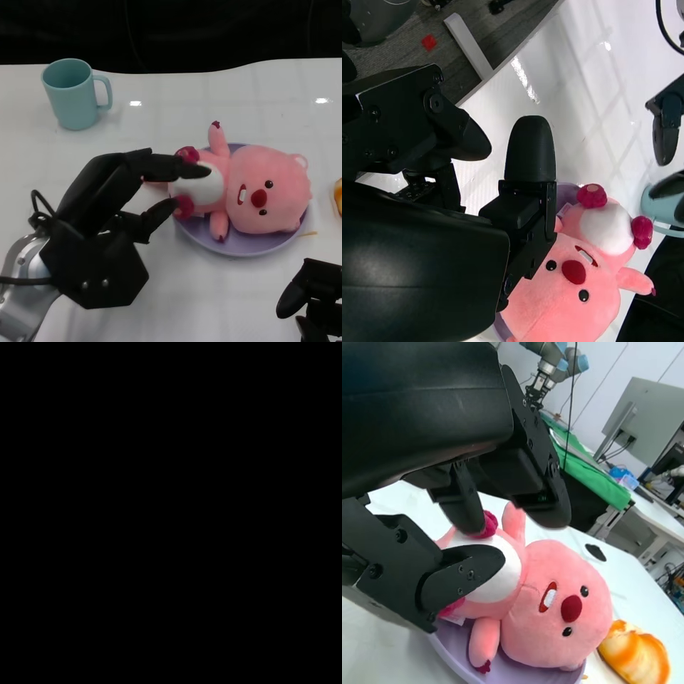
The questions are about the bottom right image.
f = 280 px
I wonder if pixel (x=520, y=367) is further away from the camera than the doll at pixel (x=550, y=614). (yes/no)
yes
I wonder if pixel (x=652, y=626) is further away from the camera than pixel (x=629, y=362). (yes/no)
no
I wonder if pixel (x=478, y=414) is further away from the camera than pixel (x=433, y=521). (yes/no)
no
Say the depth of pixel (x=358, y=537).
7.5 centimeters
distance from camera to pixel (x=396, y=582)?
8.6 centimeters
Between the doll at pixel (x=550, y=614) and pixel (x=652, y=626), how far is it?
35.3 centimeters
